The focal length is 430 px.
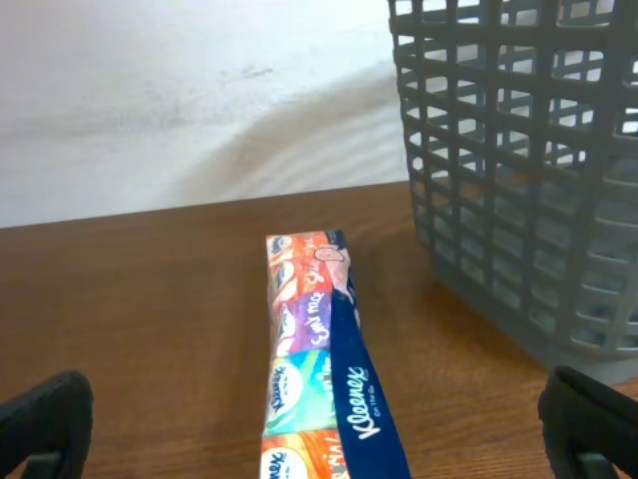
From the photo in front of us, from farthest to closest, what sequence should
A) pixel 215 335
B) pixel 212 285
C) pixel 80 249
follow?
pixel 80 249
pixel 212 285
pixel 215 335

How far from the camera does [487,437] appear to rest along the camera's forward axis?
0.27 meters

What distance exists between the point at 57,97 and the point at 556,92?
579mm

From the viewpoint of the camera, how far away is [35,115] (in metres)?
0.56

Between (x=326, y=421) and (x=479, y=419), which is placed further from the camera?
(x=479, y=419)

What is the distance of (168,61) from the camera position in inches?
21.34

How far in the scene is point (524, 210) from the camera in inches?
10.31

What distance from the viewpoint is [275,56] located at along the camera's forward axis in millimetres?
545

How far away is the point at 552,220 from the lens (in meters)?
0.25

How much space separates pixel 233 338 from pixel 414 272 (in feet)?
0.61

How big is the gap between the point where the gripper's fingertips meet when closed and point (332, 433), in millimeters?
141

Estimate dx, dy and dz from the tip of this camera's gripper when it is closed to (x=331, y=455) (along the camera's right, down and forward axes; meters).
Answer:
(0.004, 0.071, 0.114)

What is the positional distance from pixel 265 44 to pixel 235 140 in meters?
0.13

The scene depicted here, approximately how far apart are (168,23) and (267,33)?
0.12m

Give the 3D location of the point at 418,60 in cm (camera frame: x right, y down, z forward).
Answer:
(6.9, -12.4, 29.8)

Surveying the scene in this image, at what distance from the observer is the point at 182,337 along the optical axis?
385 mm

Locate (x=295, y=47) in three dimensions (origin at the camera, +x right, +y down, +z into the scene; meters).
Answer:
(-0.029, -0.241, 0.541)

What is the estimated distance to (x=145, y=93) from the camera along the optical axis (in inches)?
22.02

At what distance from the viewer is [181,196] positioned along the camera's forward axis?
63.0 centimetres

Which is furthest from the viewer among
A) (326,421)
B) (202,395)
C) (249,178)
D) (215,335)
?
(249,178)

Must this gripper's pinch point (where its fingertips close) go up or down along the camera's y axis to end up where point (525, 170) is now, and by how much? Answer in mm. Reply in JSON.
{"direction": "up", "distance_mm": 74}

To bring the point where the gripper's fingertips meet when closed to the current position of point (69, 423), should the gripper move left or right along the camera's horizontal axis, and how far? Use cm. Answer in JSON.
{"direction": "left", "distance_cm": 4.8}

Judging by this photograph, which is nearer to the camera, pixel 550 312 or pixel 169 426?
pixel 550 312

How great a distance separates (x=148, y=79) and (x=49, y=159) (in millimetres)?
181

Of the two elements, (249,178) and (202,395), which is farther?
(249,178)

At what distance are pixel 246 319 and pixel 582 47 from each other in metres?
0.32

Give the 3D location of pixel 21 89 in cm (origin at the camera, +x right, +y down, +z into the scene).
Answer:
(-37.3, -18.8, 55.0)
